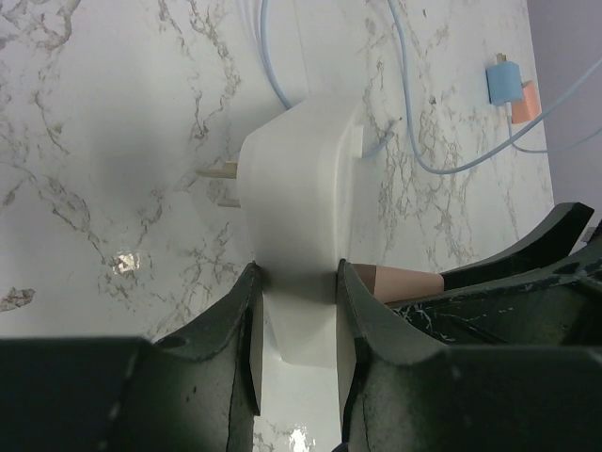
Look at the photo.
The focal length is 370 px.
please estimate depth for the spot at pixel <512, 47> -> 0.508 m
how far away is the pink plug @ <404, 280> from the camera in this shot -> 0.169 m
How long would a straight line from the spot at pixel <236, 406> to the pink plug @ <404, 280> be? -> 0.103 m
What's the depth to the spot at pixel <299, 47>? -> 0.233 m
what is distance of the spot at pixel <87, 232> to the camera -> 0.147 m
